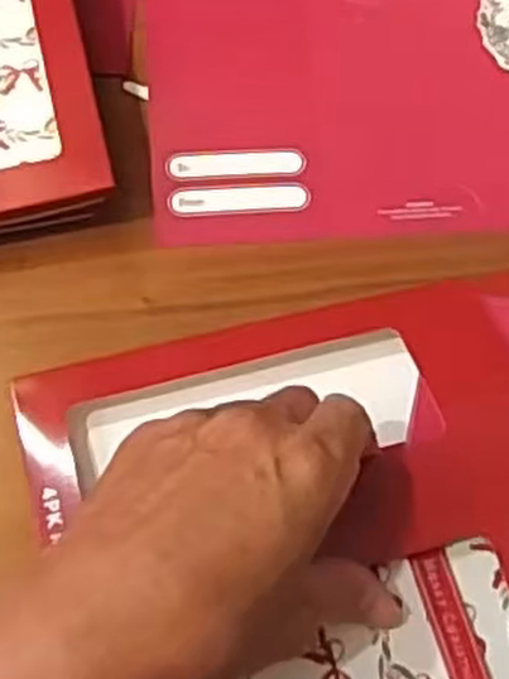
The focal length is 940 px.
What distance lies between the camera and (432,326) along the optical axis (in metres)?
0.409

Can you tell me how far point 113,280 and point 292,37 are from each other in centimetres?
16.1

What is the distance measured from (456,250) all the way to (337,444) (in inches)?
6.66

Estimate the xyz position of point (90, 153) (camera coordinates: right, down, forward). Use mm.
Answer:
(-73, -83, 419)

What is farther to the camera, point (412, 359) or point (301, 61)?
point (301, 61)

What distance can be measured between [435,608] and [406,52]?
10.87 inches

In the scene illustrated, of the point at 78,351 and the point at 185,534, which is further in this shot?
the point at 78,351

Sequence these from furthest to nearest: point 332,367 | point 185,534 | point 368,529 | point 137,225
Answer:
1. point 137,225
2. point 332,367
3. point 368,529
4. point 185,534

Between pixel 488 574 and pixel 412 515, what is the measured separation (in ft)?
0.121

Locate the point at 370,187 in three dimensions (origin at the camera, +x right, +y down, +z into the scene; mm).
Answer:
(57, -75, 458)

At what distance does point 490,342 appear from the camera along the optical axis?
0.405 meters

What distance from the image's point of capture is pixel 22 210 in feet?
1.370

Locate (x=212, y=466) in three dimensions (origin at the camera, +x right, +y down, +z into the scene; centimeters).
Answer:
(-1.3, 4.0, 30.5)

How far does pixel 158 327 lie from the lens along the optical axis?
0.424 m

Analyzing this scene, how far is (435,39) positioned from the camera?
48.1 cm

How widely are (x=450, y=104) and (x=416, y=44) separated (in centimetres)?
3.7

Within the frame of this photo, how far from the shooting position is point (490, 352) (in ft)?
1.318

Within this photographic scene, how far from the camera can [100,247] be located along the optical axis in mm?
442

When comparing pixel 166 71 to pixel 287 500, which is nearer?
pixel 287 500

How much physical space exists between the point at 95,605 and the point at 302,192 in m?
0.245

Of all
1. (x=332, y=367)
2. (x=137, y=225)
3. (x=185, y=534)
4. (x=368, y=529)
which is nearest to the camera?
(x=185, y=534)

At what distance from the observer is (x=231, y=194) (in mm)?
453

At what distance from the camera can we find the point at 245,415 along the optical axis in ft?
1.062
